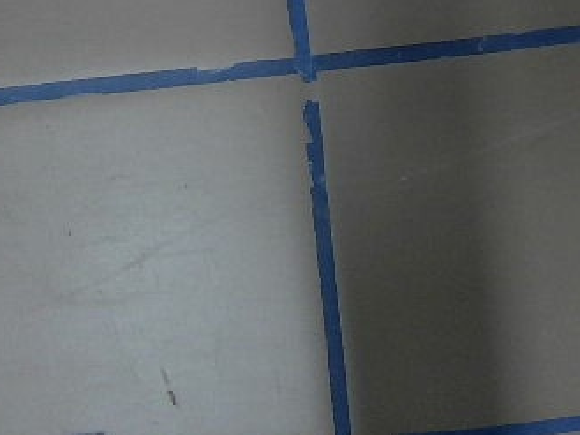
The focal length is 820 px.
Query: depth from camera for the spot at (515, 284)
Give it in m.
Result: 0.504
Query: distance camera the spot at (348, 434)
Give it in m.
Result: 0.521
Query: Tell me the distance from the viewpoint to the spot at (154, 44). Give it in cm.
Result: 47.4
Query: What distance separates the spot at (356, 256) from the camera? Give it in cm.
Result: 49.9
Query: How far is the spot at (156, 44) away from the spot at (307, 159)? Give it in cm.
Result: 11.2
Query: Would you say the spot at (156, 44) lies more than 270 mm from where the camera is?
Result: yes
